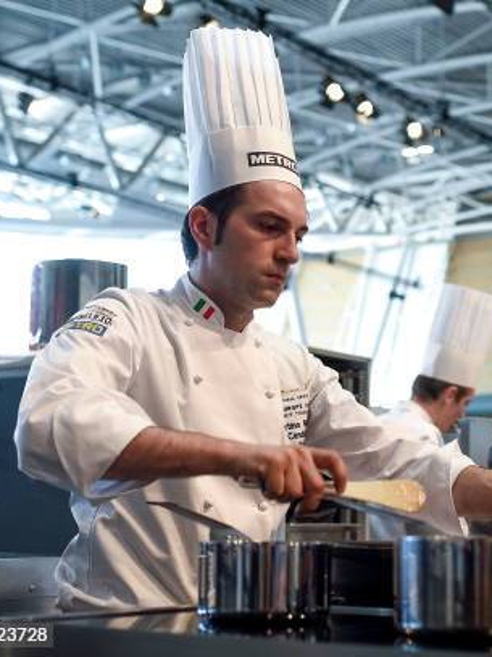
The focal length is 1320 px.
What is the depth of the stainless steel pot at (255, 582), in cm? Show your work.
Endpoints: (198, 581), (328, 585)
Physical size ~ 14.5 cm
Apparent size = sqrt((328 - 198)**2 + (585 - 581)**2) = 130 px
Distance = focal length * physical size / apparent size = 1320 * 14.5 / 130 = 147.2 cm
